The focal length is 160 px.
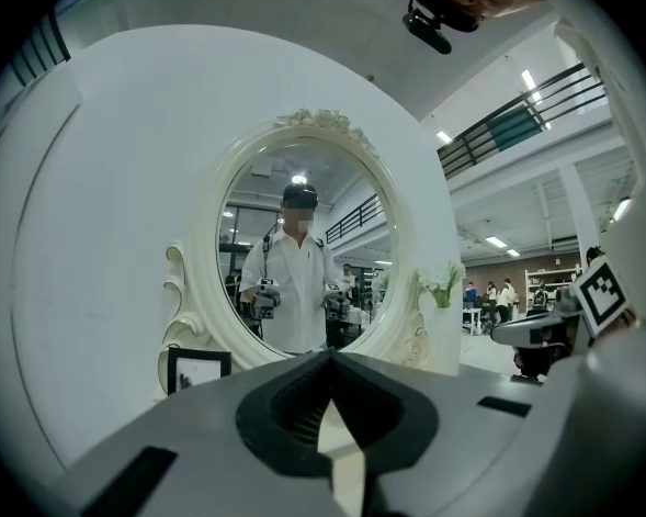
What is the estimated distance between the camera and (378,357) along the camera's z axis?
34.4cm

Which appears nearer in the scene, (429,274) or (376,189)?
(429,274)

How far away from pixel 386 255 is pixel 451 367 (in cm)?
58.2

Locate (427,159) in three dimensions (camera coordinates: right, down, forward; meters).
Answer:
(0.507, -0.495, 0.671)

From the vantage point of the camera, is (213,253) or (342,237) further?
(342,237)

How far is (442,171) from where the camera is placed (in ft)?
2.42

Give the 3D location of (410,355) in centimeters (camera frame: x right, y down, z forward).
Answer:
(24.0, 26.2, 37.6)

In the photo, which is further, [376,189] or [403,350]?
[376,189]

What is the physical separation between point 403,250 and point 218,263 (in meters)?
0.47

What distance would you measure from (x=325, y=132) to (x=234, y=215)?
1.115 feet

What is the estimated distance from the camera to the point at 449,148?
2490mm

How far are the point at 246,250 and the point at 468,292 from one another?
7027 mm

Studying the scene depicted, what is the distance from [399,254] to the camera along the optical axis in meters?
0.46

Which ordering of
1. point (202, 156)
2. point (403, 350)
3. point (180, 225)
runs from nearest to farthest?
point (180, 225) → point (202, 156) → point (403, 350)

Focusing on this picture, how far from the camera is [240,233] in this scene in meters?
0.34

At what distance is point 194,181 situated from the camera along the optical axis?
10.96 inches

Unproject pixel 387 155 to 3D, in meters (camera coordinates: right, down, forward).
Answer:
(0.229, -0.374, 0.523)

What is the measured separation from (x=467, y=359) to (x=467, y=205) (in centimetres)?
323.6

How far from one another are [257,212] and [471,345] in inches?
214.43

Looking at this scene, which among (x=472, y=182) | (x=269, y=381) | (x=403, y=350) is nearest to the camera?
(x=269, y=381)

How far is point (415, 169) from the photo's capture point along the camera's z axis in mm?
587

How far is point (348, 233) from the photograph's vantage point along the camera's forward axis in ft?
1.46

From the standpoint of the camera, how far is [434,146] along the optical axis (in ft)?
2.57
